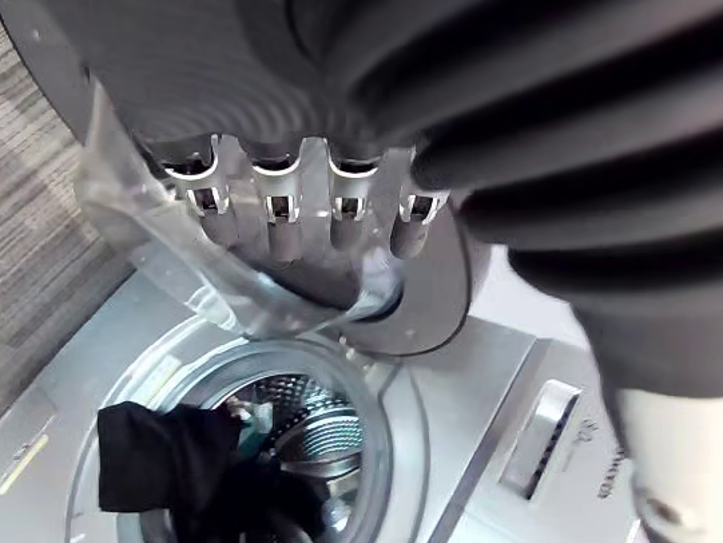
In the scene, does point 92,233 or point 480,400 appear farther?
point 92,233

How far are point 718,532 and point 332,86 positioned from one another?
168 millimetres

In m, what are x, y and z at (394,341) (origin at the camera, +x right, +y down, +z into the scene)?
(0.031, 0.066, 0.376)

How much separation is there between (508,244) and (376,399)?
0.384m

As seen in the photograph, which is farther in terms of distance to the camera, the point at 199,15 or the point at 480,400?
the point at 480,400

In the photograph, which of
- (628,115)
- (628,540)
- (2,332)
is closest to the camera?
(628,115)

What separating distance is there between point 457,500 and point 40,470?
1.960 feet

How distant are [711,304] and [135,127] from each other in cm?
11.9

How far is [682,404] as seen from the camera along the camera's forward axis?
0.097 meters

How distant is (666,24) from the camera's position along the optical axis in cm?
4.6

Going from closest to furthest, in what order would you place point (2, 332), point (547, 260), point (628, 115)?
point (628, 115)
point (547, 260)
point (2, 332)

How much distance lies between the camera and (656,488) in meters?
0.121

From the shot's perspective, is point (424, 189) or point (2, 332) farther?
point (2, 332)

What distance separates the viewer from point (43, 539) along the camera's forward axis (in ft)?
1.668

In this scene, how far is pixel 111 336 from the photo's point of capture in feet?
2.166

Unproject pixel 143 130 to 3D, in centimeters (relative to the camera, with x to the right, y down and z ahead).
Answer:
(-5.1, -3.3, 9.6)

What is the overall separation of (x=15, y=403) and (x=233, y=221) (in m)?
0.752

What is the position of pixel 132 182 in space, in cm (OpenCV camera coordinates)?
(-13.0, -5.0, 23.1)

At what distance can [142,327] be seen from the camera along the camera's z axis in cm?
65.0

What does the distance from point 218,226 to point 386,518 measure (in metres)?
0.334

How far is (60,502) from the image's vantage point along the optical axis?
0.529 meters

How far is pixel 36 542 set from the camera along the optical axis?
0.510 m

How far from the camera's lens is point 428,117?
67 mm
